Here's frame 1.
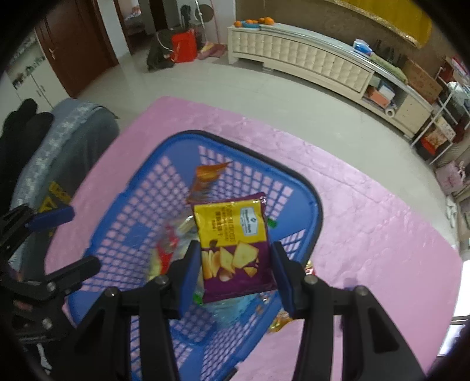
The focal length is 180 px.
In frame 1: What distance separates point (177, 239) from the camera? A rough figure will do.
17 cm.

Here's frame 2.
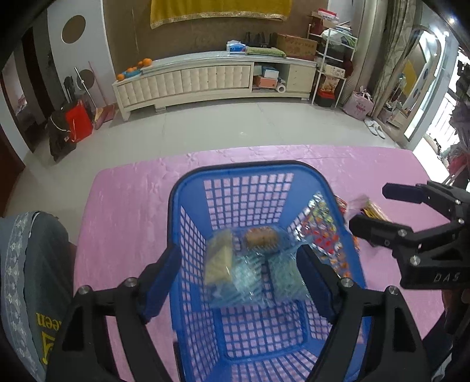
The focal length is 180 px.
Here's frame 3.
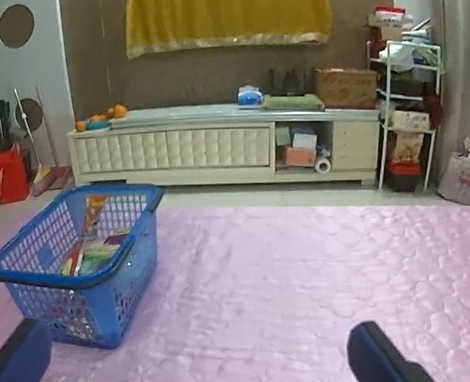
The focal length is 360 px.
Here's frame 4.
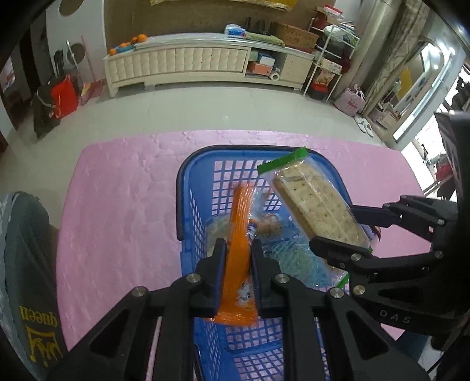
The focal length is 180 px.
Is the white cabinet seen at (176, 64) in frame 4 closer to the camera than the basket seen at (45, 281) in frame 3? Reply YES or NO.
NO.

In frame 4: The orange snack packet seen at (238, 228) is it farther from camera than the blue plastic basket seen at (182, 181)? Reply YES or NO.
NO.

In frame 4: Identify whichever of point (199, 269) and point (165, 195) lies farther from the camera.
Point (165, 195).

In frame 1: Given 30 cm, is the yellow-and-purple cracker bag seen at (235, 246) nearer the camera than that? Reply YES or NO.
YES.

